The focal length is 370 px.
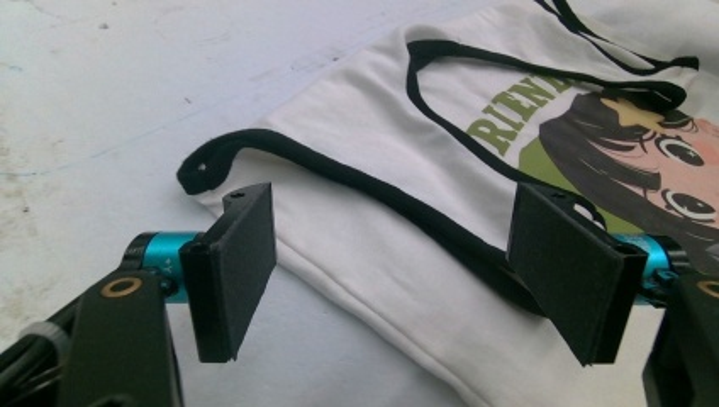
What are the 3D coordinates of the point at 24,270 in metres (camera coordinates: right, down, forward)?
(-0.116, 0.023, 0.127)

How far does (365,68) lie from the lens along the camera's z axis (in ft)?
0.720

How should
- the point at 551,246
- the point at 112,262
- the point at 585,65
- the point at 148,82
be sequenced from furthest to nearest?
the point at 585,65 → the point at 148,82 → the point at 112,262 → the point at 551,246

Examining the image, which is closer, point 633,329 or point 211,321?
point 211,321

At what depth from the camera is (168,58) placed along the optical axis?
0.222 m

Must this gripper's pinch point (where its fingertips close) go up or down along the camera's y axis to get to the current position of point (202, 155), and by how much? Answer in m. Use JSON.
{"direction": "up", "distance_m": 0.028}

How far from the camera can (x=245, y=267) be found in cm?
8.0

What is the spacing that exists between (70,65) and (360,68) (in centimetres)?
16.6

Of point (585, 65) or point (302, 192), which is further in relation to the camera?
point (585, 65)

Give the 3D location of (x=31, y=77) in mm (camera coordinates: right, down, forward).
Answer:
(-177, -68, 197)

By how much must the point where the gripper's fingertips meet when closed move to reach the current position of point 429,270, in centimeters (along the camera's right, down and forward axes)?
(1.8, 1.9, 3.1)

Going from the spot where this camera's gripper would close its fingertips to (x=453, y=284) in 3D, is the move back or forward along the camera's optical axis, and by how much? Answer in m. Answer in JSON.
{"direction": "forward", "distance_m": 0.029}

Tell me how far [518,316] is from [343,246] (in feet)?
0.232

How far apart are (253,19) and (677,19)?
36.2 centimetres

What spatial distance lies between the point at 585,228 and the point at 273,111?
6.39 inches

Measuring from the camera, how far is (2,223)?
0.455 ft

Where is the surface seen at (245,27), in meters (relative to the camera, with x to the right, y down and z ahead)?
(-0.081, -0.124, 0.258)

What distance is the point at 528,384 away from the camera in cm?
12.0

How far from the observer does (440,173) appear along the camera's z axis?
0.181m

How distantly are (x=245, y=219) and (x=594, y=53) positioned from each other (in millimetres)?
296

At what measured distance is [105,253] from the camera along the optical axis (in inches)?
5.30

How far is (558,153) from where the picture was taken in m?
0.200

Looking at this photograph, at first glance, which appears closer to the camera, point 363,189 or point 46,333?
point 46,333

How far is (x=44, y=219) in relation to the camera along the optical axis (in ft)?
0.463

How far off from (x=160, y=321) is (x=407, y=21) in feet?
0.986

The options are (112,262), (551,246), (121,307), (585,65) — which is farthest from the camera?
(585,65)

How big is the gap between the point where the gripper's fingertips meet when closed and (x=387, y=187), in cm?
5.2
